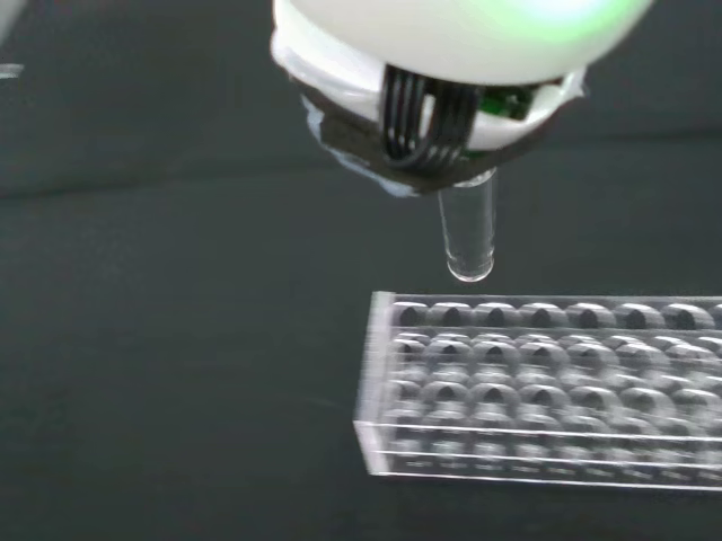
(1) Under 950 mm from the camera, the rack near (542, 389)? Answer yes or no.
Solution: yes
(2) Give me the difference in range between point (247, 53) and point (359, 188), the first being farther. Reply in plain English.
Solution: The extra depth of point (247, 53) over point (359, 188) is 122 mm.
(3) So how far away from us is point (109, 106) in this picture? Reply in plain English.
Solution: From the lens, point (109, 106) is about 635 mm away.
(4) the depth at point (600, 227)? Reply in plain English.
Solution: The distance between the lens and point (600, 227) is 483 mm.
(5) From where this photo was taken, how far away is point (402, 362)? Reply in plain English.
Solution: The estimated depth of point (402, 362) from the camera is 427 mm.
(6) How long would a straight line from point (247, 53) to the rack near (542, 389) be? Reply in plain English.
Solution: The straight-line distance between point (247, 53) and the rack near (542, 389) is 432 mm.
